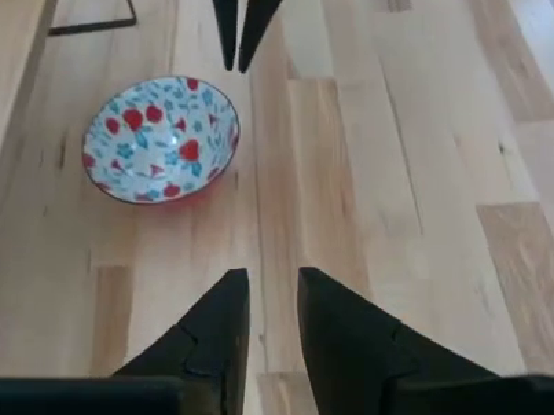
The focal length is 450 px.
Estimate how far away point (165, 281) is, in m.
0.34
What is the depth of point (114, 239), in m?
0.36
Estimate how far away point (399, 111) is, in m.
0.39
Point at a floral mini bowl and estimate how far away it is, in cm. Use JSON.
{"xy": [160, 144], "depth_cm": 38.5}
